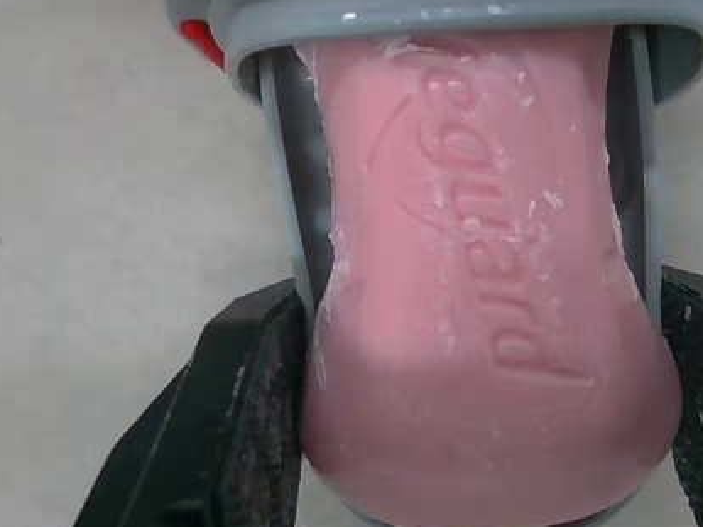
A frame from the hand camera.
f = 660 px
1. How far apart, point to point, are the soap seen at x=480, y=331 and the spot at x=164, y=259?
About 2.5 inches.
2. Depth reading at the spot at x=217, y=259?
About 4.6 inches.
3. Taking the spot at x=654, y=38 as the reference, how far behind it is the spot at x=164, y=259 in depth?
About 1.4 inches.
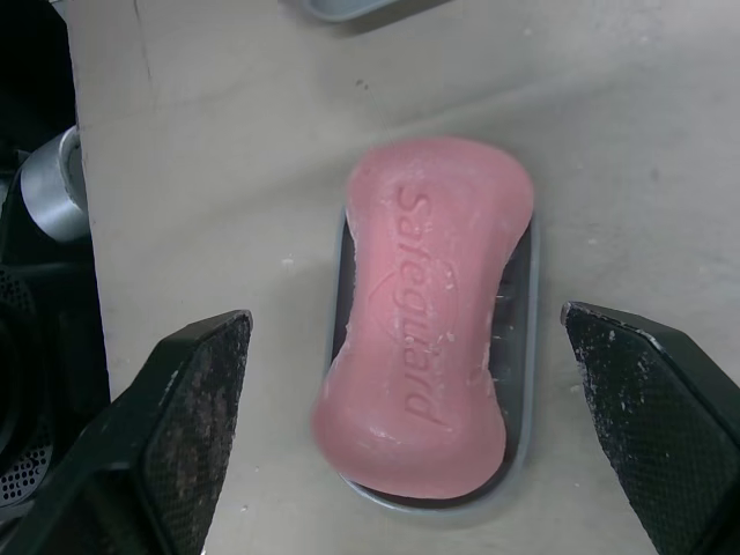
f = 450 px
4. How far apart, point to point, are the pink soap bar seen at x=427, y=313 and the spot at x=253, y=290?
About 3.0 inches.
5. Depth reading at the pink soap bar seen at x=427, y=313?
About 3.8 inches.
